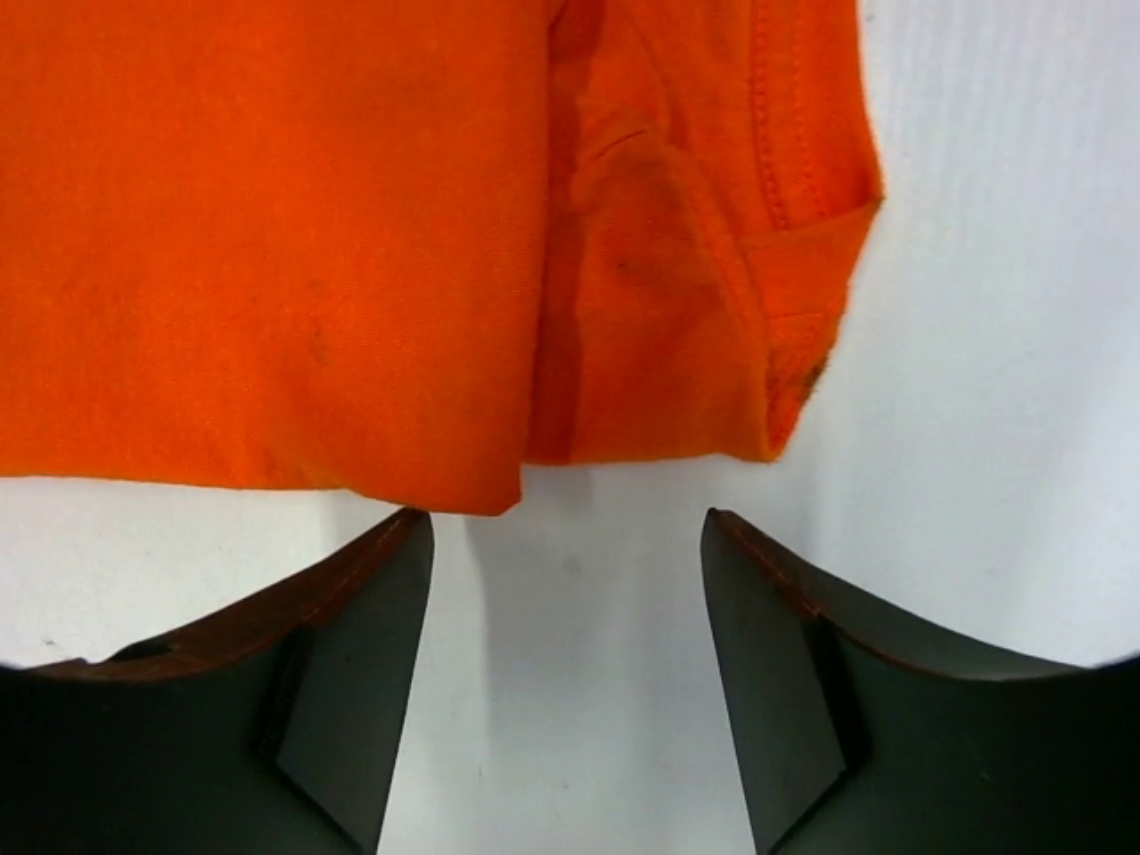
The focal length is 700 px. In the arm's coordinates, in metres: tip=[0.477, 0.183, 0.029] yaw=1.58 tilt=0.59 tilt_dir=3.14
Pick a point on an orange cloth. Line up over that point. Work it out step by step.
Orange cloth: at (398, 250)
Going straight down, the gripper lands at: (564, 489)
Error right in the picture ≈ -0.029 m
Error up in the picture ≈ 0.057 m
Picture right, in the arm's axes = (cos(yaw), sin(yaw)) = (cos(1.58), sin(1.58)) = (-0.009, 1.000)
Picture up, in the arm's axes = (-sin(yaw), cos(yaw)) = (-1.000, -0.009)
Move = error right · picture right + error up · picture up = -0.029 · (-0.009, 1.000) + 0.057 · (-1.000, -0.009) = (-0.057, -0.030) m
Goal = tip + move = (0.477, 0.183) + (-0.057, -0.030) = (0.420, 0.153) m
Distance to move = √((-0.057)² + (-0.030)²) = 0.064 m
Lined up before moving (within 0.02 m)? 0.064 ≥ 0.02, so no
